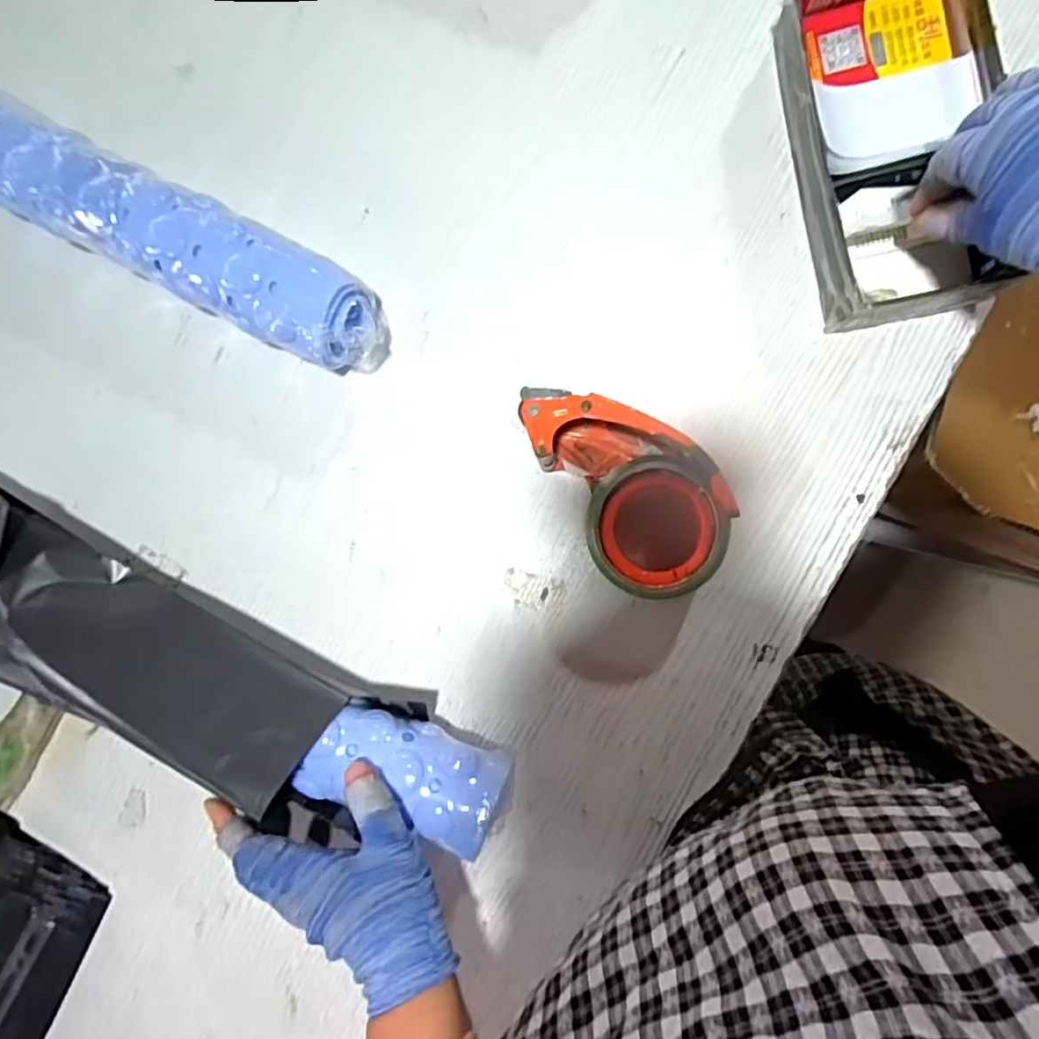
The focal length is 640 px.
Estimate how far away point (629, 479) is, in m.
0.397
